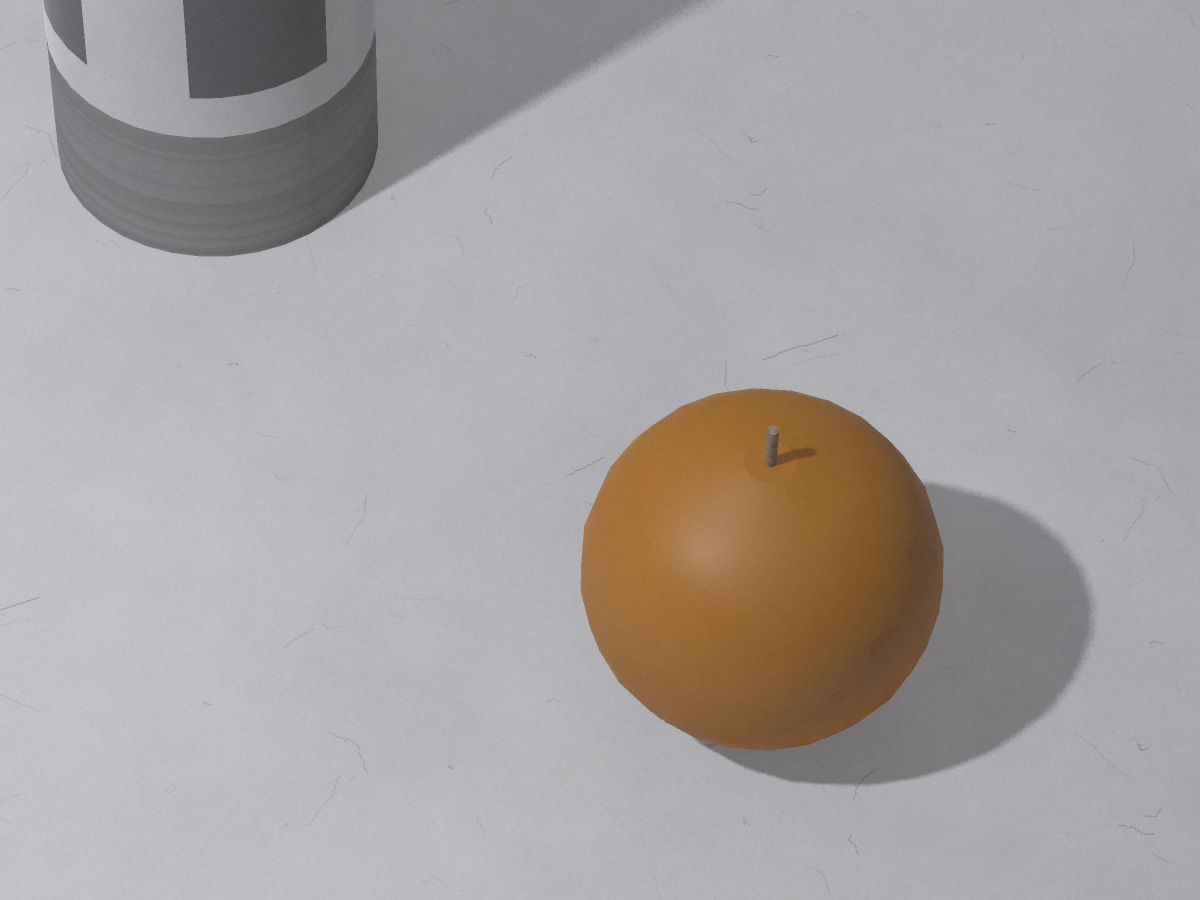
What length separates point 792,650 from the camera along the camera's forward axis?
0.901m

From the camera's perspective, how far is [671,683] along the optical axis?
91.2 cm

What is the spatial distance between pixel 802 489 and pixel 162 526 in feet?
0.522

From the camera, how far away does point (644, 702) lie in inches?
36.48

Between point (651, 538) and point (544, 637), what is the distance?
2.66 inches

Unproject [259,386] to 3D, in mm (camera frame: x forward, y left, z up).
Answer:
(1010, 77, 14)

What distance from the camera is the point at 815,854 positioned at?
932mm

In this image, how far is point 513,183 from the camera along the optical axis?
1.052 meters

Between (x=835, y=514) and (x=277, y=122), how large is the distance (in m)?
0.181

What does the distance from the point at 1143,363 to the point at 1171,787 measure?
119 millimetres

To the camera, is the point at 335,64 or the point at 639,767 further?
the point at 335,64

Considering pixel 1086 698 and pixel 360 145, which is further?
pixel 360 145

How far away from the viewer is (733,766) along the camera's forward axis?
0.946m

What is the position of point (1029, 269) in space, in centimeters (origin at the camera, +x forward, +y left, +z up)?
(103.8, -10.0, 4.2)

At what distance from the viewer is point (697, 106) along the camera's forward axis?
106.9 cm

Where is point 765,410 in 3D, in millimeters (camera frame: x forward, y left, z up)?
(920, -34, 8)

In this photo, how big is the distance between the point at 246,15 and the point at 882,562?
19.3cm

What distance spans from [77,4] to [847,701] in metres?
0.236

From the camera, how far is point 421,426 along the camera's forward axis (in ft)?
3.293

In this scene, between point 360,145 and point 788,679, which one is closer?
point 788,679

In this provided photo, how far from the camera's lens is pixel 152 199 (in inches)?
40.28
